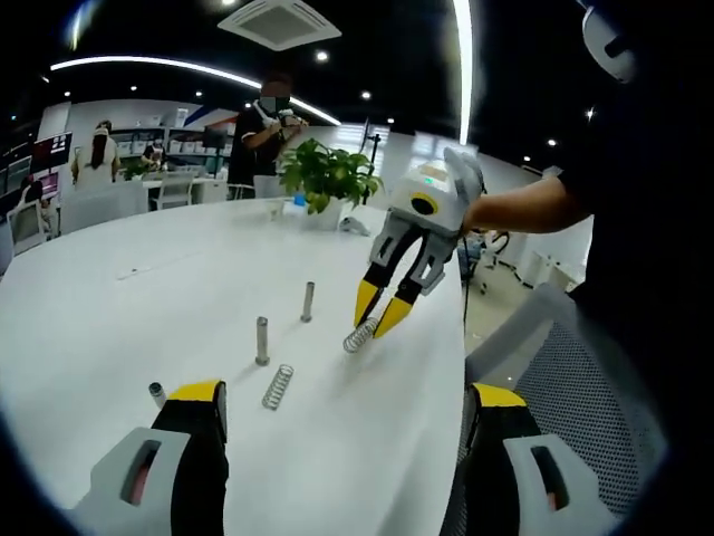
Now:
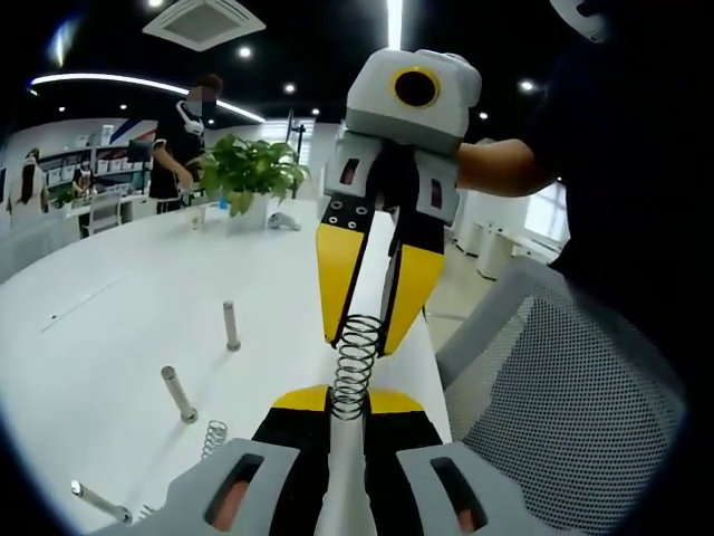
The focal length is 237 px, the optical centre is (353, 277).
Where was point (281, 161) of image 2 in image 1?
[358, 171]
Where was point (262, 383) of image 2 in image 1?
[325, 348]
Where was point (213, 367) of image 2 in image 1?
[287, 331]
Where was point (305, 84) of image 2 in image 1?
[380, 94]
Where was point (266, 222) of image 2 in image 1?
[338, 224]
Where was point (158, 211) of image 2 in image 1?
[232, 196]
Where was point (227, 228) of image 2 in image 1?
[302, 223]
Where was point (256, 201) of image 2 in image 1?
[332, 204]
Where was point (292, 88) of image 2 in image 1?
[368, 96]
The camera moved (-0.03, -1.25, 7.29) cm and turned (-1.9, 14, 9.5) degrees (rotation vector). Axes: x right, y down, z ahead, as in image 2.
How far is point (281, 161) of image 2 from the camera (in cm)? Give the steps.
Same point in image 1: (358, 171)
Lens distortion: too large to triangulate
Depth by eye: about 69.7 cm
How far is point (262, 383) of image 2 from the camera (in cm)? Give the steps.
Same point in image 1: (325, 348)
Lens distortion: too large to triangulate
Depth by eye: about 19.9 cm
